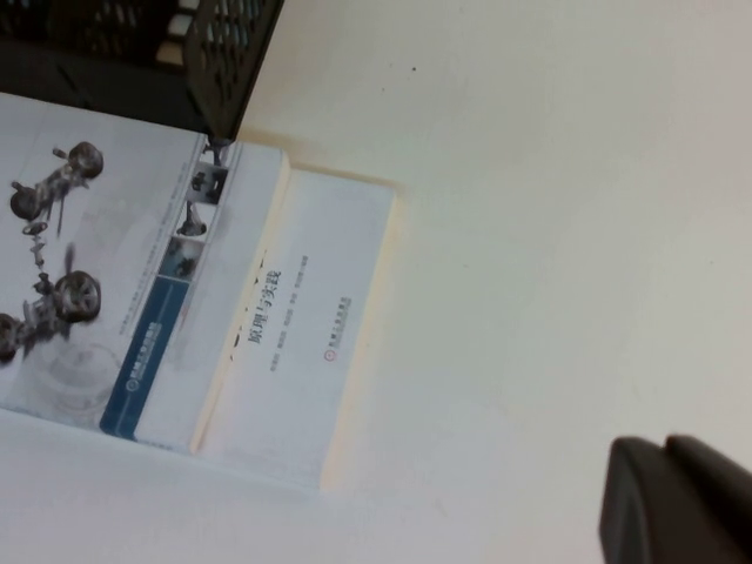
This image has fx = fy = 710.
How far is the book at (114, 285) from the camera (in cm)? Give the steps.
Real span ≈ 19.1 cm
Opposite edges: (86, 427), (147, 124)
Span in the image = √((147 - 86)² + (427 - 124)²) = 309 px
Distance = focal length · real span / span in the image = 710 · 19.1 / 309 = 43.9 cm
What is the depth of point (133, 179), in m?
0.450
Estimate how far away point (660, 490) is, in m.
0.095
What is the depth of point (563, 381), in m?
0.418
